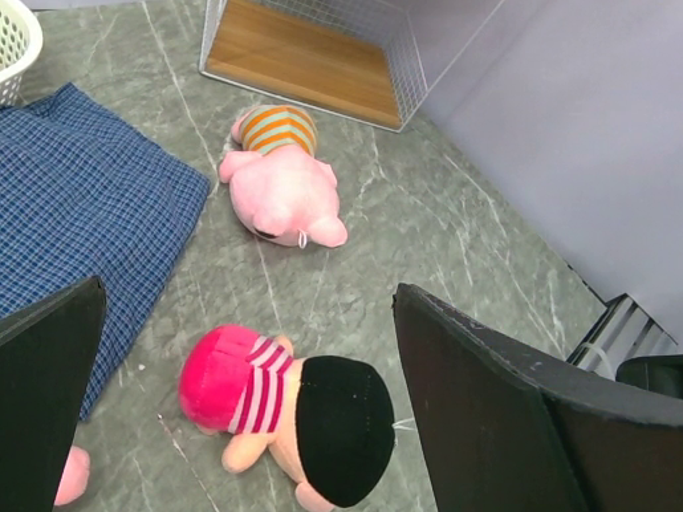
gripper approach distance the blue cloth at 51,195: 22.0 cm
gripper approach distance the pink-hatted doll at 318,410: 6.2 cm
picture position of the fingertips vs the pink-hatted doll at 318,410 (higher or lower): higher
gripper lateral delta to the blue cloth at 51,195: left: 18.2 cm
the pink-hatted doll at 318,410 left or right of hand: right
